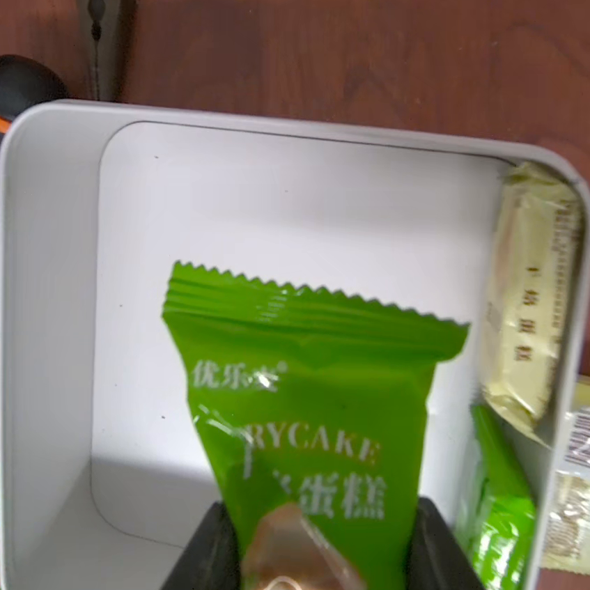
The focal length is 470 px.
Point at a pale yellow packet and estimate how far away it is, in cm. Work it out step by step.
Pixel: (531, 286)
Edges: (511, 422), (548, 173)
Apparent size = √((548 − 511)² + (422 − 173)²) = 252 px
Real size ≈ 7.2 cm
Distance from the camera = focal length × real size ÷ apparent size = 470 × 7.2 ÷ 252 = 13.4 cm
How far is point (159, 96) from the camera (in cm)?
20.0
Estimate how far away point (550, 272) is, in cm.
13.9
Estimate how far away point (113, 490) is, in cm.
22.6
